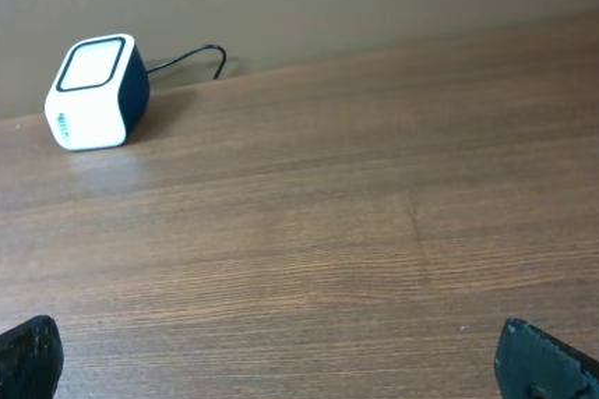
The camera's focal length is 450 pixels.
The real width of the white barcode scanner is roughly 11 centimeters.
